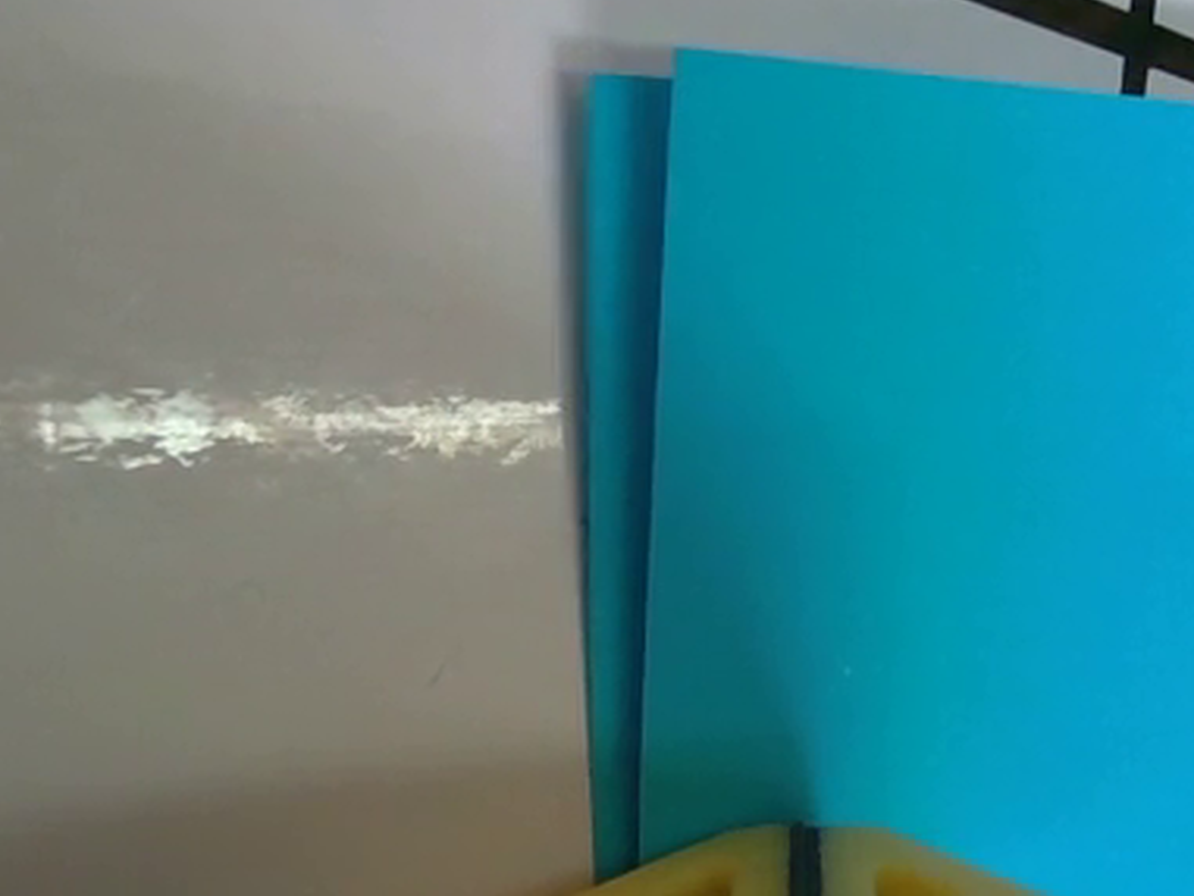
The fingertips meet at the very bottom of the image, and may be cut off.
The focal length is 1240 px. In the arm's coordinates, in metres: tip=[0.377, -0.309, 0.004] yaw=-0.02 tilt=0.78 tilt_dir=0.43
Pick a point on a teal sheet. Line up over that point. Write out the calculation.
Teal sheet: at (1029, 371)
Where the gripper would land: (780, 872)
Gap right in the picture ≈ 0.014 m
Gap up in the picture ≈ 0.038 m
Picture right, in the arm's axes = (cos(yaw), sin(yaw)) = (cos(-0.02), sin(-0.02)) = (1.000, -0.020)
Picture up, in the arm's axes = (-sin(yaw), cos(yaw)) = (0.020, 1.000)
Move = gap right × picture right + gap up × picture up = 0.014 × (1.000, -0.020) + 0.038 × (0.020, 1.000) = (0.015, 0.038) m
Goal = tip + move = (0.377, -0.309) + (0.015, 0.038) = (0.392, -0.271) m
Length of the move = √(0.015² + 0.038²) = 0.041 m
Lined up already (within 0.02 m)? 0.041 ≥ 0.02, so no
